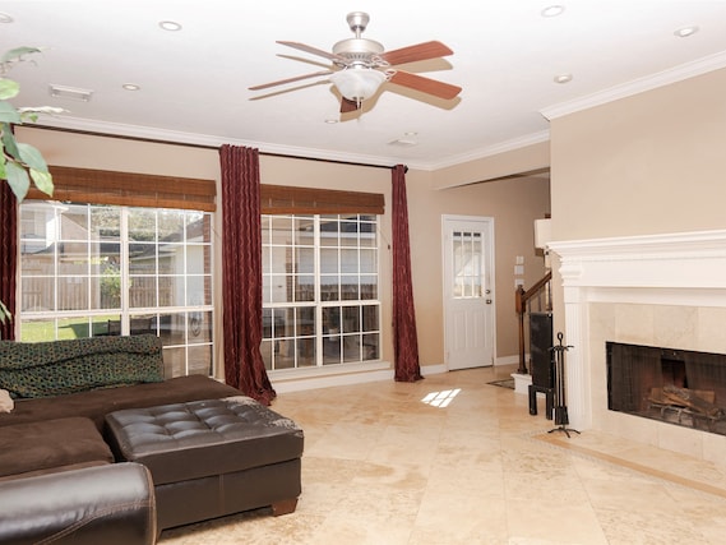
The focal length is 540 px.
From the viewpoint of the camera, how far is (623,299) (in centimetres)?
433

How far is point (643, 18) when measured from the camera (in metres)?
3.14

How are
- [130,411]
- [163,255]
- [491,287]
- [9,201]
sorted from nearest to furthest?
1. [130,411]
2. [9,201]
3. [163,255]
4. [491,287]

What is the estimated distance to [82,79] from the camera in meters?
3.91

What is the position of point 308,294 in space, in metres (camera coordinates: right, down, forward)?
(-0.64, 0.25, 6.31)

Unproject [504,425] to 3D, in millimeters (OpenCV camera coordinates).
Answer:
(1201, 1301, 4663)

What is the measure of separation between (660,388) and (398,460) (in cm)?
208

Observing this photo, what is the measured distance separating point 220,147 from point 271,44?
2.41m

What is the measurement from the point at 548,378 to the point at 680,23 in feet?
10.2

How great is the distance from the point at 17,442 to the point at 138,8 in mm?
2320

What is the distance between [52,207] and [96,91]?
1325mm

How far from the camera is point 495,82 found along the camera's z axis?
4.12 meters

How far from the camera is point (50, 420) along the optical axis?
316cm

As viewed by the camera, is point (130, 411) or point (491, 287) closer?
point (130, 411)

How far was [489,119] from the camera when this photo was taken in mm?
5068

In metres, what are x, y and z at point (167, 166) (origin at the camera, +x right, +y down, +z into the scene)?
(-1.94, -1.05, 5.36)

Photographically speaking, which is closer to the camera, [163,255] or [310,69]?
[310,69]

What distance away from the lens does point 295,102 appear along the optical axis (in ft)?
14.7

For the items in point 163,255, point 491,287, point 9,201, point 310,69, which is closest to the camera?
point 310,69

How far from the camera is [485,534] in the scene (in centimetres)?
271

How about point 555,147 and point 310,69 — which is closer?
point 310,69

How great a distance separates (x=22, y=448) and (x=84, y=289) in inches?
109

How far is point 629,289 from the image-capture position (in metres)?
4.27
